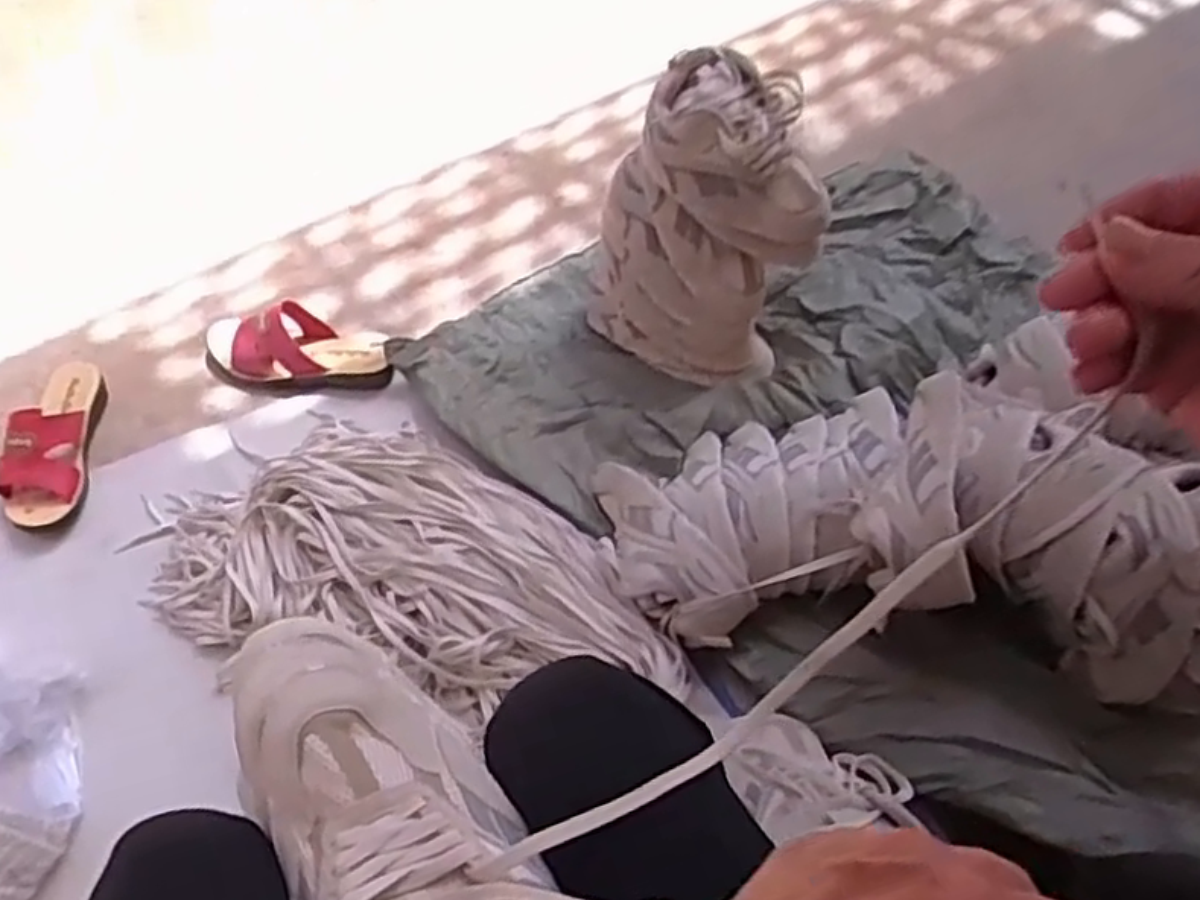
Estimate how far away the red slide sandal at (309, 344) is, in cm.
113.7
